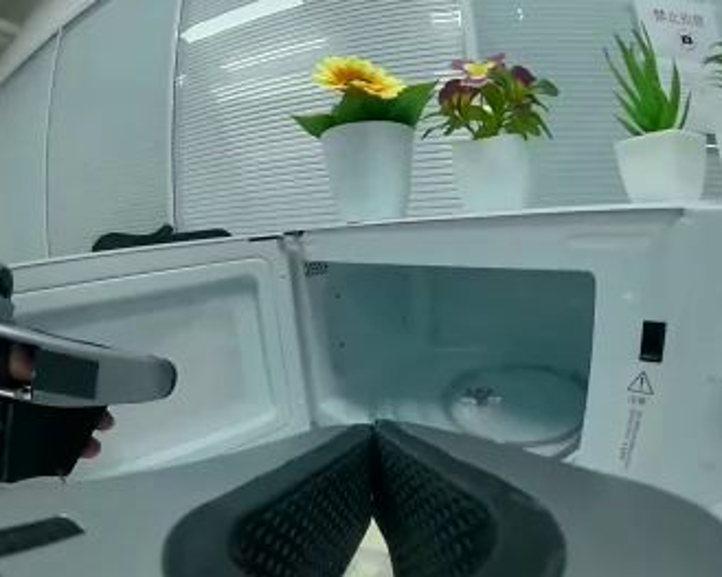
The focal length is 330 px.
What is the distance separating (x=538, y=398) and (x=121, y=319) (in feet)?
1.397

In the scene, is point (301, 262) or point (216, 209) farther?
point (216, 209)

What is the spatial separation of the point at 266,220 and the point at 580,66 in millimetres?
1063

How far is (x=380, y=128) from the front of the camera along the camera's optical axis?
0.297m

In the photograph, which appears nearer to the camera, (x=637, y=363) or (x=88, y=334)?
(x=637, y=363)

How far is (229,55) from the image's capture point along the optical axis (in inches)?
39.00

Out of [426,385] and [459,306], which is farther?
[459,306]

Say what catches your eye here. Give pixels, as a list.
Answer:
- round glass turntable [525, 409]

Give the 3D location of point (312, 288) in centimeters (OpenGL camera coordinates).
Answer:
(-5.4, 0.0, -36.6)

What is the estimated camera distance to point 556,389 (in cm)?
34.2

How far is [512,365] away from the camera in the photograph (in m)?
0.422

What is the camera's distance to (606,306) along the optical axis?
0.491 ft

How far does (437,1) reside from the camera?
2.528 ft

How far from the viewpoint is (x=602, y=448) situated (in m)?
0.161

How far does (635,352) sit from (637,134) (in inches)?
5.95

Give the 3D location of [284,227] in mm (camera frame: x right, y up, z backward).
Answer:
(-248, 195, -1037)

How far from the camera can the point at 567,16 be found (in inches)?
26.36

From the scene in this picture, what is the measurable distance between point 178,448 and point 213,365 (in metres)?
0.092
